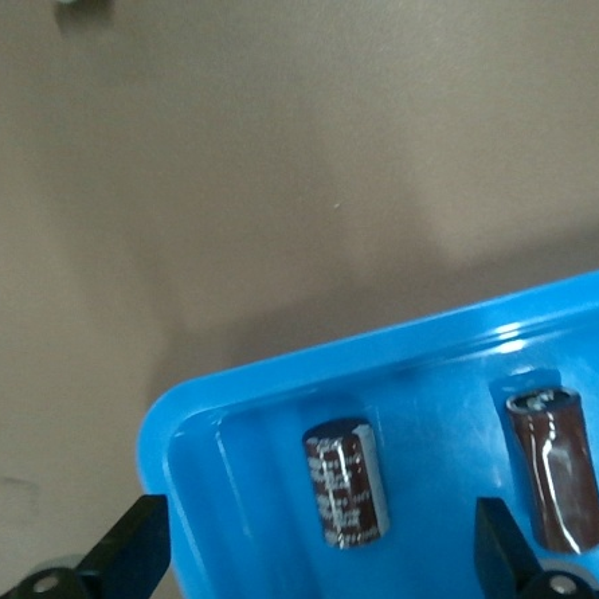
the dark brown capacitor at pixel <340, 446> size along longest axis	0.05 meters
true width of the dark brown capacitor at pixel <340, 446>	0.03 meters
